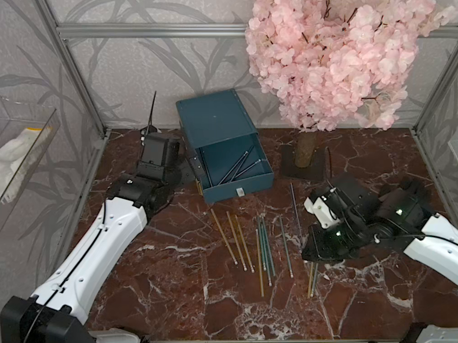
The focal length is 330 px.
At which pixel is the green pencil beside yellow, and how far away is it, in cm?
(314, 287), 86.3 cm
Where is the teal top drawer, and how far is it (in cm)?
(238, 167), 91.3 cm
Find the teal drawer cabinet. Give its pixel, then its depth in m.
(231, 156), 0.932 m
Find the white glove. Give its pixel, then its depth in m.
(5, 173), 0.685 m
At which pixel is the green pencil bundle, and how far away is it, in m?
(265, 243), 0.937 m
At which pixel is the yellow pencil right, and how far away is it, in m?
(312, 267), 0.899 m
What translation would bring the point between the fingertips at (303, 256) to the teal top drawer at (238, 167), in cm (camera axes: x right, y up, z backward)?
-14.2, 18.1, -20.4
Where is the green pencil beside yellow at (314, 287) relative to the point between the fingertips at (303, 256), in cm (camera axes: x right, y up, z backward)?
5.3, -12.8, -15.4
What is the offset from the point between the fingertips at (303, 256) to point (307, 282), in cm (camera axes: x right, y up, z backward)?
3.8, -11.7, -16.3
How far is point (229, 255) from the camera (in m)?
0.921
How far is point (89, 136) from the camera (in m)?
1.212
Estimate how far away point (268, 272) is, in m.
0.886
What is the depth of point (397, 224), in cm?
47.2
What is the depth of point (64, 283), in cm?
42.9
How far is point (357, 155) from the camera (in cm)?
115.2
